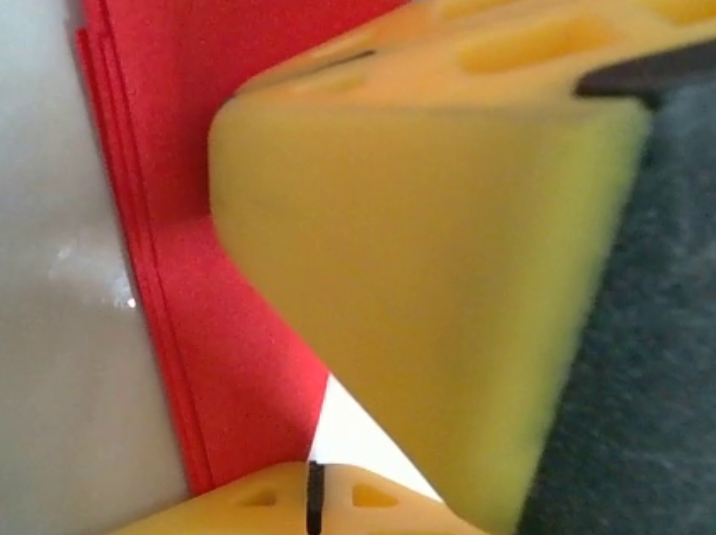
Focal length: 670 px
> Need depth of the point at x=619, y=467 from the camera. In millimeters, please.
Approx. 45 millimetres
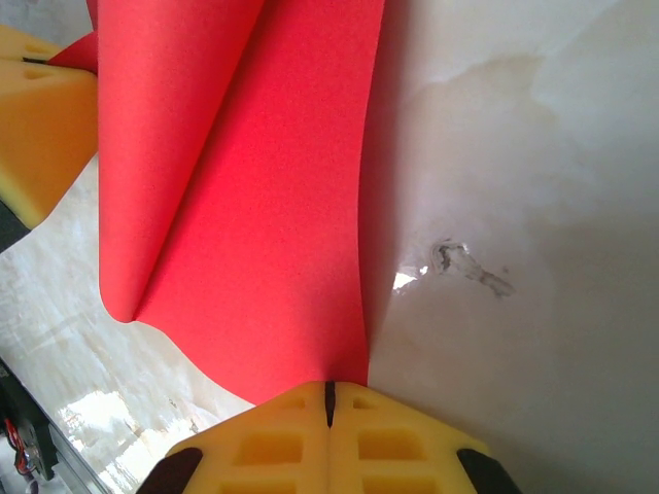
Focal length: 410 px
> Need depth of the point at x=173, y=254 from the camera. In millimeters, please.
Approx. 116 millimetres
